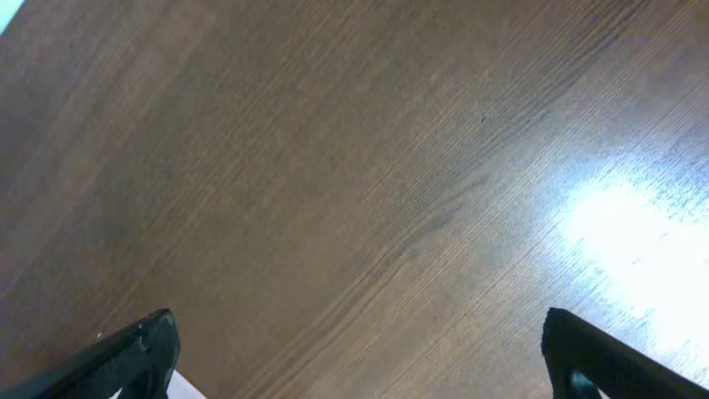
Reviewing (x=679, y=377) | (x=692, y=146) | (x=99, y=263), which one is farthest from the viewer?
(x=99, y=263)

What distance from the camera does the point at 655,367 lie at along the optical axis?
0.064 metres

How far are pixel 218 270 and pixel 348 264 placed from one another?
124 millimetres

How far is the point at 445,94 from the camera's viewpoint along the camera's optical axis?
1.037ft

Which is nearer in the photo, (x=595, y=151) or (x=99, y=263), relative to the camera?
(x=595, y=151)

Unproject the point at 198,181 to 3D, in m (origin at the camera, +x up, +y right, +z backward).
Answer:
(0.016, -0.142, -0.335)

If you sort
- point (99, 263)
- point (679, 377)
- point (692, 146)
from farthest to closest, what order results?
point (99, 263)
point (692, 146)
point (679, 377)

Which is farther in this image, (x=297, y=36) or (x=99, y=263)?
(x=99, y=263)

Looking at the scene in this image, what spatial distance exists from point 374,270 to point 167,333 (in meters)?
0.255

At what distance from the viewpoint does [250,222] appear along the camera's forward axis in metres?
0.337

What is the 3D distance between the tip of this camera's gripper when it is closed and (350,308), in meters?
0.255

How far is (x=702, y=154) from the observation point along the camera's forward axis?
309mm

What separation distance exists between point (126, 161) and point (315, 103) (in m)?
0.187

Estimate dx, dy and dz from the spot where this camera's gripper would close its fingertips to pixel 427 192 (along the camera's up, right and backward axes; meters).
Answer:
(0.040, 0.069, -0.230)

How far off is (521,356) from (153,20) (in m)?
0.460

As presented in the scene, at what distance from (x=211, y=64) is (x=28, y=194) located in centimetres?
22.2

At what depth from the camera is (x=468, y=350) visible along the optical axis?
1.109 feet

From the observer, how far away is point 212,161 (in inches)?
13.10

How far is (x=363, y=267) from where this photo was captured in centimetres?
33.5

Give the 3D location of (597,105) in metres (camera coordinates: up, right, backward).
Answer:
(0.080, 0.214, -0.310)

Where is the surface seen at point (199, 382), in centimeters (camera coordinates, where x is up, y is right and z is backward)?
(-18.4, -15.1, -35.5)

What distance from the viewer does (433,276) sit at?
33.2 cm

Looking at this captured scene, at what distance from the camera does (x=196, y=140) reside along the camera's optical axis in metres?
0.332

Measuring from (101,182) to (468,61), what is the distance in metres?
0.357

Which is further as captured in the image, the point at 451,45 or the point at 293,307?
the point at 293,307

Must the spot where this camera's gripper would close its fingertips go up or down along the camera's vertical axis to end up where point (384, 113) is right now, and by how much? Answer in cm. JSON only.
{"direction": "up", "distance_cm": 11.0}

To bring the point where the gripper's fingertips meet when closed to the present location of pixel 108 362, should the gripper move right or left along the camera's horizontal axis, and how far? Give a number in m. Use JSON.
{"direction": "left", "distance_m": 0.047}
